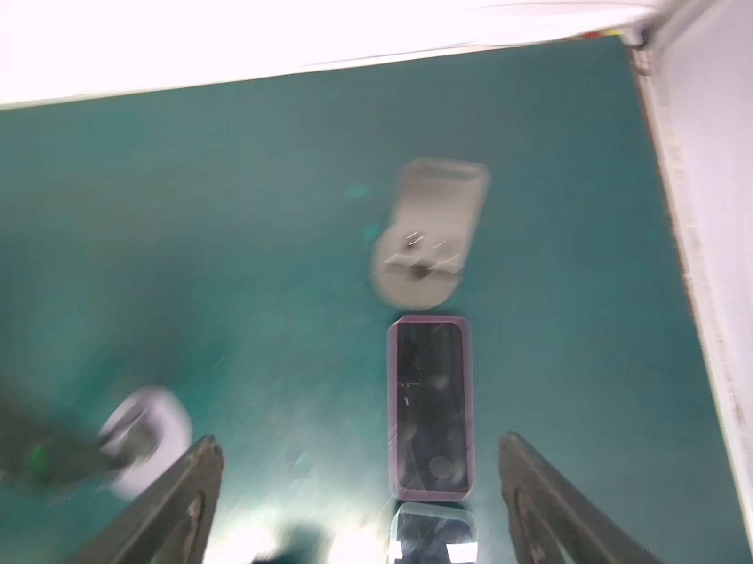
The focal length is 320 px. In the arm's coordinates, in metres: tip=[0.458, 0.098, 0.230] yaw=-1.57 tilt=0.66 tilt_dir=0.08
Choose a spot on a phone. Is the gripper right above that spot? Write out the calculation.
Phone: pixel (430, 359)
Where the gripper would land: (358, 380)
Error right in the image ≈ 0.070 m
Error up in the image ≈ 0.021 m
Image right, in the arm's axes = (cos(yaw), sin(yaw)) = (cos(-1.57), sin(-1.57)) = (0.001, -1.000)
Image up, in the arm's axes = (-sin(yaw), cos(yaw)) = (1.000, 0.001)
Move = error right × image right + error up × image up = 0.070 × (0.001, -1.000) + 0.021 × (1.000, 0.001) = (0.021, -0.070) m
New position = tip + move = (0.458, 0.098) + (0.021, -0.070) = (0.479, 0.028) m
Distance to move = √(0.021² + (-0.070)²) = 0.073 m
Lined up (within 0.02 m)? 0.073 ≥ 0.02, so no
